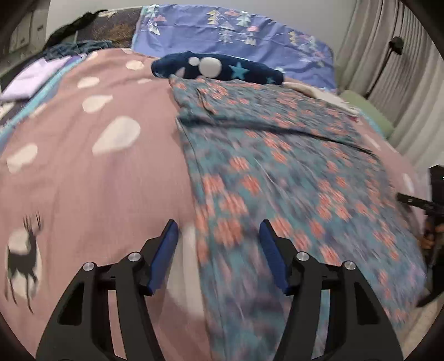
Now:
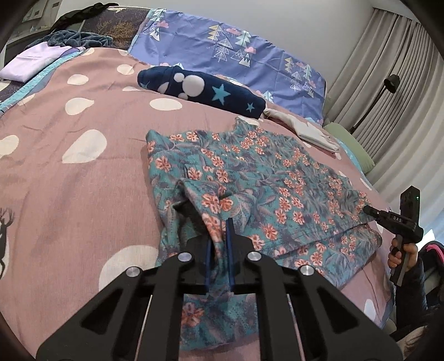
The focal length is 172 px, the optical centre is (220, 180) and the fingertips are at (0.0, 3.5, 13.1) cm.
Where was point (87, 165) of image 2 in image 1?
[124, 150]
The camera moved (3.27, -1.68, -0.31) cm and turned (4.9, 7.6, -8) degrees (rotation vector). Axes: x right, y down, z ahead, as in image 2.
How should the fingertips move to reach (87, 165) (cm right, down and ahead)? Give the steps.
Same point in image 1: (124, 150)
Lens distortion: too large to triangulate
Estimated depth ~ 15.0 cm
Right of the camera ~ -15.1 cm
Down from the camera ~ -1.7 cm
Offset = (right, down, depth) - fingertips = (-15.1, -1.7, 15.0) - (0.0, 3.5, 13.1) = (-15.1, -5.2, 1.9) cm
Is that point where the fingertips would close? no
